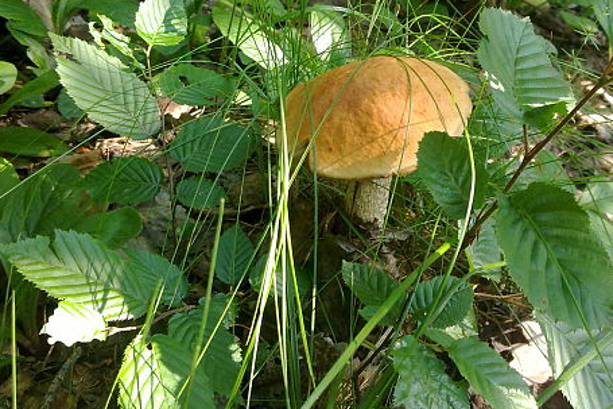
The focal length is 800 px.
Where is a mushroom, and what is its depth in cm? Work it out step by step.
Pixel: (373, 123)
Edges: (290, 153), (462, 80)
Apparent size = sqrt((462 - 290)**2 + (153 - 80)**2) = 187 px
Actual size ~ 10.9 cm
Distance = focal length * actual size / apparent size = 800 * 10.9 / 187 = 46.6 cm
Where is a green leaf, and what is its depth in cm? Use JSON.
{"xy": [96, 273], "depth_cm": 39.7}
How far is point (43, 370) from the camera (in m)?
0.471
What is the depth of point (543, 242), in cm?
36.4
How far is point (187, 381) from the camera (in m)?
0.364
